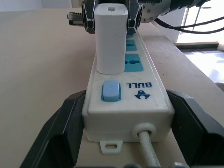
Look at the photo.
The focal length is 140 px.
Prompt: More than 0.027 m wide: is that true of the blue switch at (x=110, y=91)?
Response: No.

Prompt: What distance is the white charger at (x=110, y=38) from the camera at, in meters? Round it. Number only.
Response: 0.09

